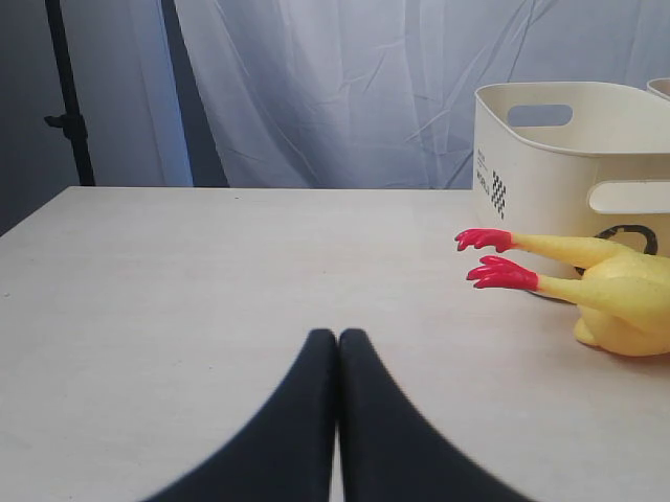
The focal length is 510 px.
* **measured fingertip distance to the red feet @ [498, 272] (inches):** 10.2
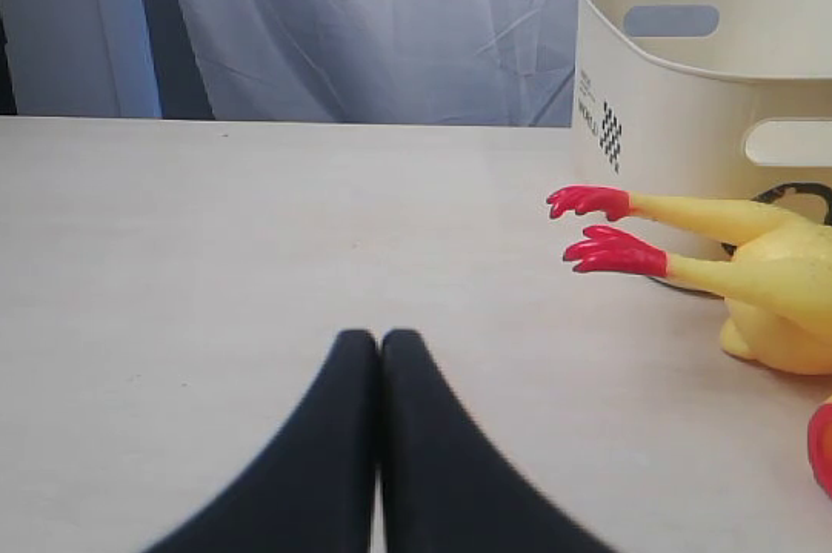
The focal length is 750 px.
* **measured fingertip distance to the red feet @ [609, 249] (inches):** 10.2
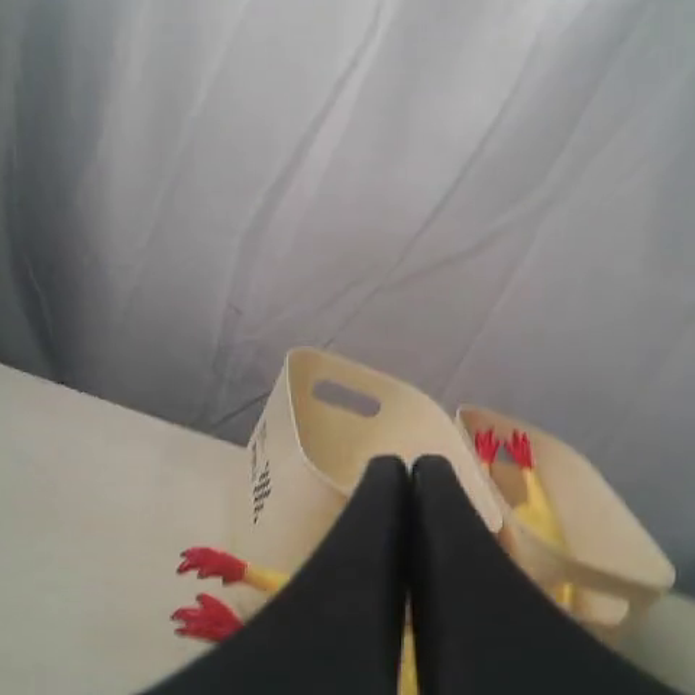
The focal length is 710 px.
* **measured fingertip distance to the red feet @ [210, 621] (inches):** 13.3
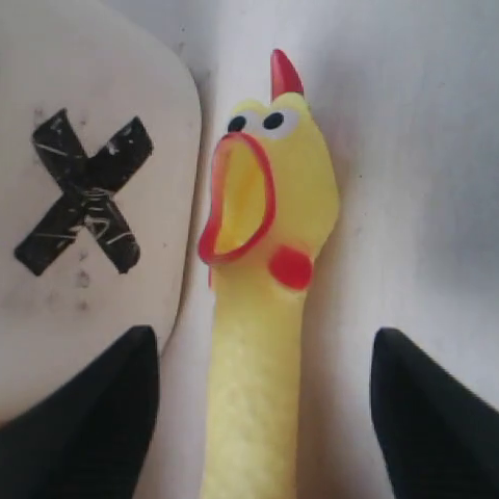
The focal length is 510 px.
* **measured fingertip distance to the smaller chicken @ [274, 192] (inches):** 1.7
